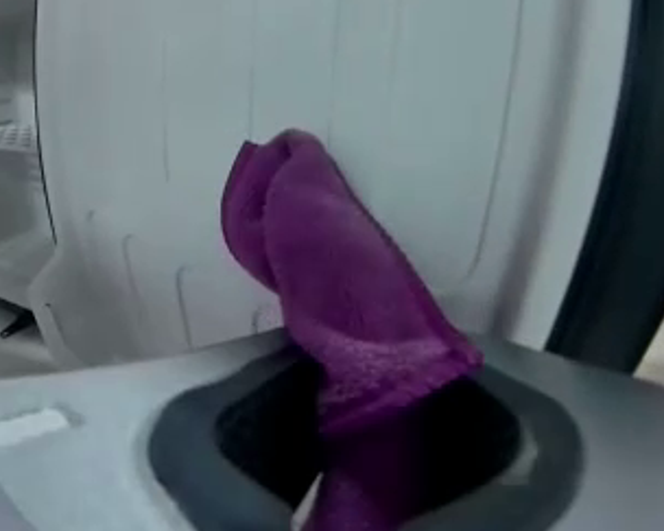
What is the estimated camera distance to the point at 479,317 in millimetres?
101

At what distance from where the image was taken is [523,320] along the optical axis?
0.292 ft

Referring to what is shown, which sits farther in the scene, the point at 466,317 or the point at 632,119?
the point at 466,317

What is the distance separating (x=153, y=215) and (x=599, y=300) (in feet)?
0.649

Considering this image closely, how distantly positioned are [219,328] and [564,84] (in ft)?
0.590

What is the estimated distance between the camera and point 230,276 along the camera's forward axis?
15.4cm

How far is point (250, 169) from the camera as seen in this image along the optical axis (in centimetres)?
11.3

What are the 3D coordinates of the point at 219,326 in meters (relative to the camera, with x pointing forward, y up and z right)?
(0.175, -0.033, -0.058)

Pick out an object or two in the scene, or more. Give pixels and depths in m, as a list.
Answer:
- cloth (330, 289): 0.102 m

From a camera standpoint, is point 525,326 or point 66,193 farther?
point 66,193

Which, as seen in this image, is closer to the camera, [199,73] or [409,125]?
[409,125]

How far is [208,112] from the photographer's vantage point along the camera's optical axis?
122 millimetres

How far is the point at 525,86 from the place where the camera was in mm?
66

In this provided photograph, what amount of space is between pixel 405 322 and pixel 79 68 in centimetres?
23.9

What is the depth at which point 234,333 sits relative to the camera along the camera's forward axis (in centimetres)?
17.1

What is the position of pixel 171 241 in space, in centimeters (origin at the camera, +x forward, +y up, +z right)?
(16.8, 0.9, -8.4)

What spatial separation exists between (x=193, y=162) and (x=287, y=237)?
0.067m

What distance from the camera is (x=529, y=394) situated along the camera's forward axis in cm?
7.5
